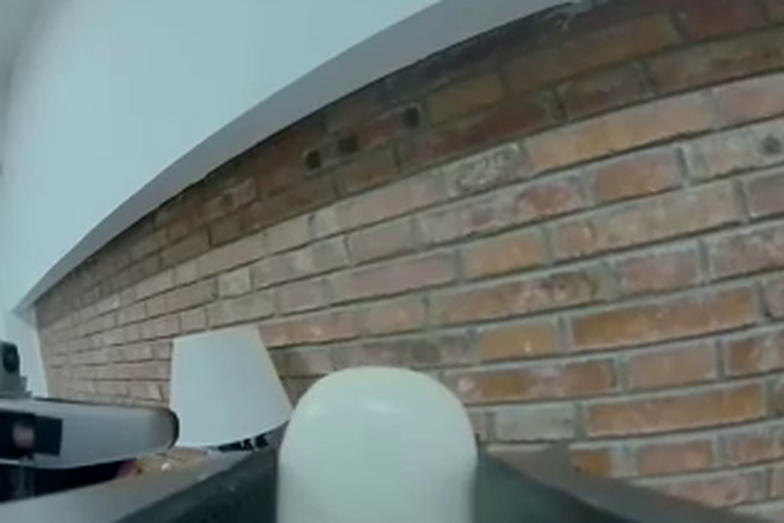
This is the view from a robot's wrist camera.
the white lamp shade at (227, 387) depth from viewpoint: 527 millimeters
